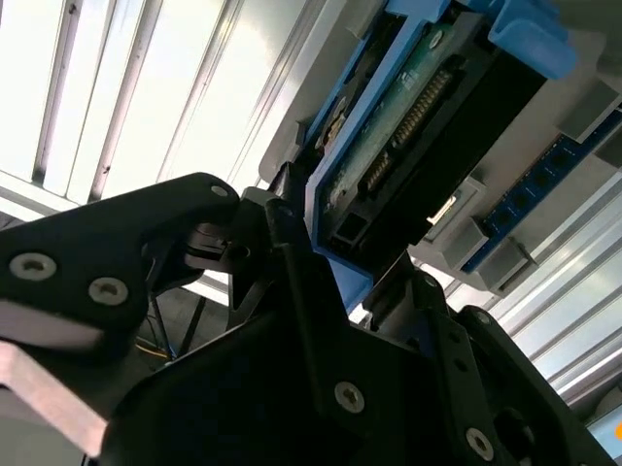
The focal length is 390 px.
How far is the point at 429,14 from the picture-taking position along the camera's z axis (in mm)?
106

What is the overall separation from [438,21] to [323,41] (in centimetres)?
12.9

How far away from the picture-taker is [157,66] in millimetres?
234

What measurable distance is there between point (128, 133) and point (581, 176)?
304mm

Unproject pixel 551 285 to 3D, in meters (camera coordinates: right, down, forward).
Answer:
(0.199, 0.045, 0.313)

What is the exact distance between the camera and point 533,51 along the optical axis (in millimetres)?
77

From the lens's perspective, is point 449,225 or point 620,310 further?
point 620,310

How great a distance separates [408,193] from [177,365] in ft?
0.218

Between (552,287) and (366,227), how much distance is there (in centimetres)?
28.4

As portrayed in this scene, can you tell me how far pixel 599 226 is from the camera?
0.930 ft

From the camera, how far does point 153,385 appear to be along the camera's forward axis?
59 mm

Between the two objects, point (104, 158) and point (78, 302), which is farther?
point (104, 158)

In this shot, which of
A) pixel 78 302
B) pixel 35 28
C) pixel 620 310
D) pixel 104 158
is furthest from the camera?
pixel 620 310

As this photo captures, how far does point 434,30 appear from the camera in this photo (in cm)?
10.7

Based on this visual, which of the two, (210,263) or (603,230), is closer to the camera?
(210,263)

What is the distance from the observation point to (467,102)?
0.087 m

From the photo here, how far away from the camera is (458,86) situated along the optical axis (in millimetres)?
88

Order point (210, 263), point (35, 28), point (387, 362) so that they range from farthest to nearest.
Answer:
point (35, 28) > point (210, 263) > point (387, 362)

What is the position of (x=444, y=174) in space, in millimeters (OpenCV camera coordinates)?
(34, -14, 95)

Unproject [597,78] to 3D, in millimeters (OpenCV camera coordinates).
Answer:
(166, -89, 220)

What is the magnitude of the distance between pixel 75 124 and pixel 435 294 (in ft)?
0.836

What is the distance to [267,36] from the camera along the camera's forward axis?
223 mm

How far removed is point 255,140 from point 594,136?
0.203m
